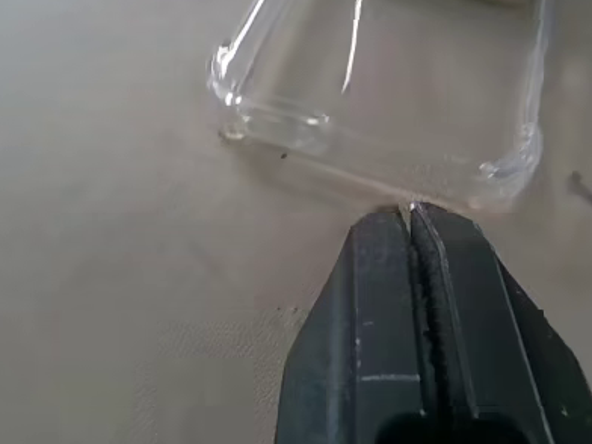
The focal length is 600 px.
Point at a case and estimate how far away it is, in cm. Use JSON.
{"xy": [385, 76], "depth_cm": 12.1}
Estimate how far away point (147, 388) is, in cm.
8.7
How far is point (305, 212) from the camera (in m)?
0.108
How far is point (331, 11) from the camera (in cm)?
12.7
